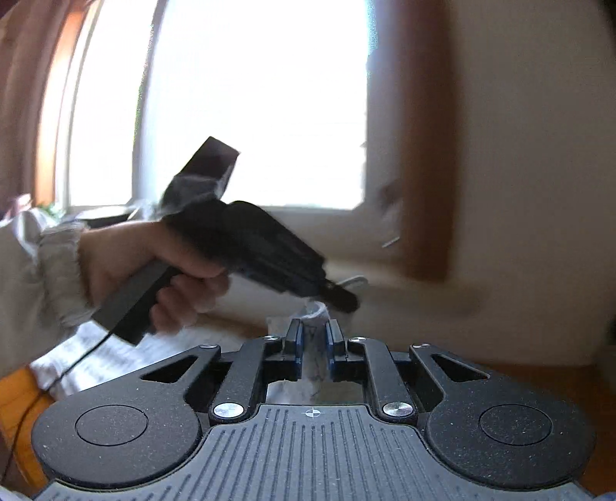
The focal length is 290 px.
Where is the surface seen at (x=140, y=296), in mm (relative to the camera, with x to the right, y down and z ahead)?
(-130, 25, 184)

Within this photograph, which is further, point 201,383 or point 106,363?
point 106,363

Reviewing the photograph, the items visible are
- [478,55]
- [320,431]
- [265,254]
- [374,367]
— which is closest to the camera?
[320,431]

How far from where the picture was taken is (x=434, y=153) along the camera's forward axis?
0.977ft

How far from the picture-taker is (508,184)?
0.909ft

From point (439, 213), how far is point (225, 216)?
0.245 m

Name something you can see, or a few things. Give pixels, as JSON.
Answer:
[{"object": "bright window", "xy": [250, 104]}, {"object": "cable", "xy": [85, 355]}]

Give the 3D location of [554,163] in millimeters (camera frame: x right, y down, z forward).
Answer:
(294, -122, 247)

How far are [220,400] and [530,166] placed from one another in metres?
0.376

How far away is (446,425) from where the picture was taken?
0.166ft

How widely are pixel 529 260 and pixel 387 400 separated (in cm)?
33.9

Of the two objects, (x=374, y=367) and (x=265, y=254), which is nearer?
(x=374, y=367)

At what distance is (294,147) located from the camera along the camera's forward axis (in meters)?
0.486

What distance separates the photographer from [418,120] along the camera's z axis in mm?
291

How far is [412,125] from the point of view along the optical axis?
0.964 feet

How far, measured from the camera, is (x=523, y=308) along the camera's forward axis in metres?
0.302

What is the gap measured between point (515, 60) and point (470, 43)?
2.46 inches

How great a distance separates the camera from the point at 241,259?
189 mm
